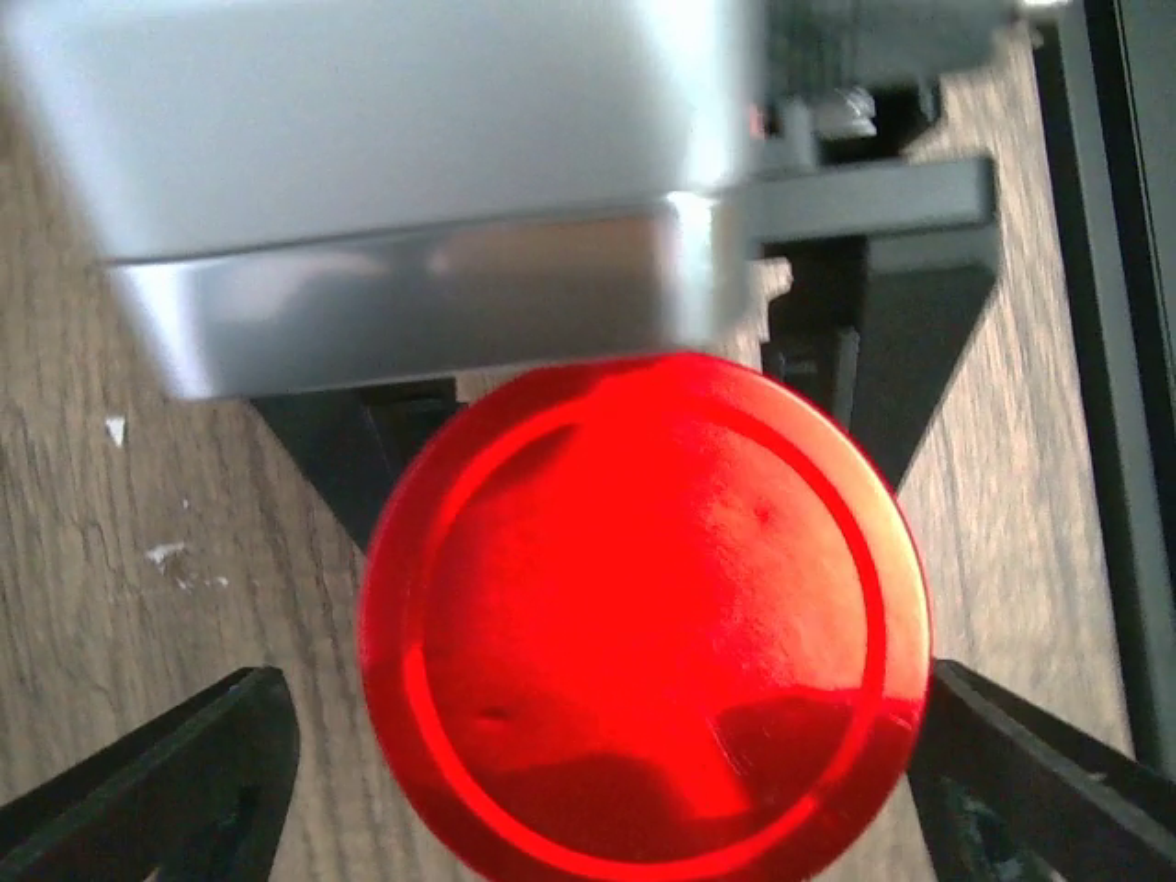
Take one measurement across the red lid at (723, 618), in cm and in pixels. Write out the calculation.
Real size: about 6.1 cm
Edges: (361, 618), (927, 618)
Size in pixels = 927 - 361 = 566 px
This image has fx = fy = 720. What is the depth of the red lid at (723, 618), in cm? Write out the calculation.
Depth = focal length * real size / size in pixels = 720 * 6.1 / 566 = 7.8 cm
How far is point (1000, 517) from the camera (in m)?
0.20
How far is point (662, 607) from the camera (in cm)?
7.7
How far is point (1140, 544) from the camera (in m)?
0.20
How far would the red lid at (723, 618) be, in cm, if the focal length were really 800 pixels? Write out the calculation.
Depth = focal length * real size / size in pixels = 800 * 6.1 / 566 = 8.6 cm
